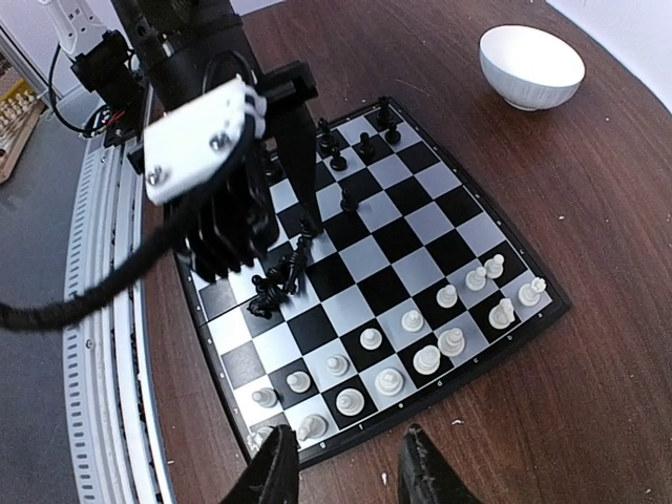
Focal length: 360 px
i need the depth for the surface at [276, 401]
(in millimetres) Answer in JSON.
Answer:
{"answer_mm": 249}
i need the depth for the surface at [187, 344]
(in millimetres) Answer in JSON.
Answer:
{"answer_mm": 298}
i need the depth for the surface at [343, 483]
(in millimetres) Answer in JSON.
Answer:
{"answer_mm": 230}
i need the depth for the surface at [512, 348]
(in millimetres) Answer in JSON.
Answer:
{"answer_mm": 238}
i need the depth for the surface at [183, 83]
(in millimetres) Answer in JSON.
Answer:
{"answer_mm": 145}
i need the depth for the surface at [174, 103]
(in millimetres) Answer in JSON.
Answer:
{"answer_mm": 153}
